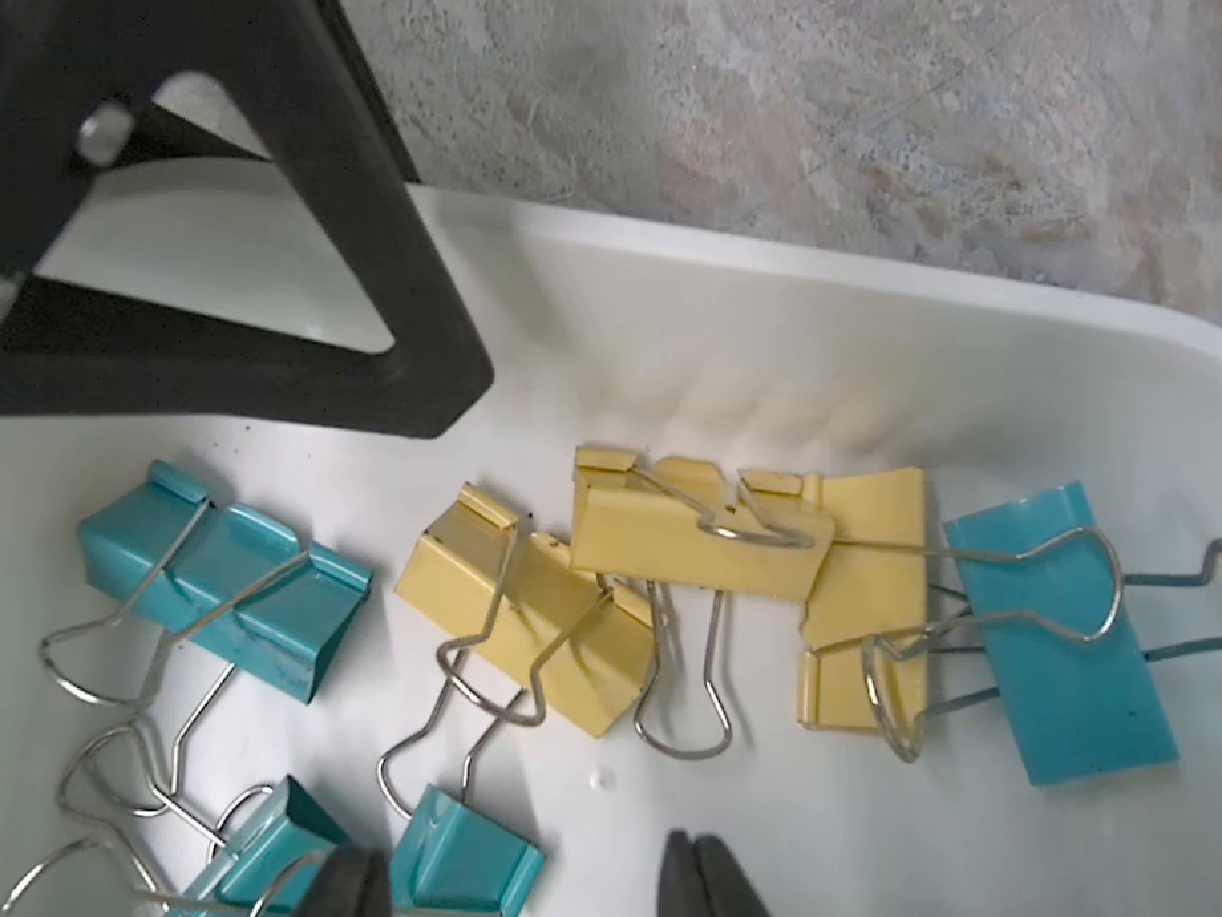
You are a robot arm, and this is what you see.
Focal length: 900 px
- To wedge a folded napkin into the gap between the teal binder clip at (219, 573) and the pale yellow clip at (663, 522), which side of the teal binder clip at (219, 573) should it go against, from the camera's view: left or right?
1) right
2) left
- 1
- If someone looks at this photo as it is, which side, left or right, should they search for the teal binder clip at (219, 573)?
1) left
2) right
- 1
